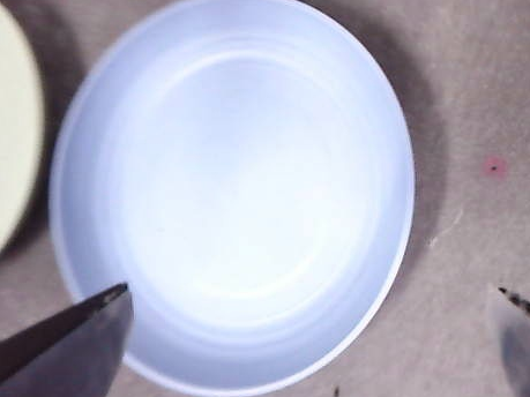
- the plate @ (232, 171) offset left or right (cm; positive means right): -4.9
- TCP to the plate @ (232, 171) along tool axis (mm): 157
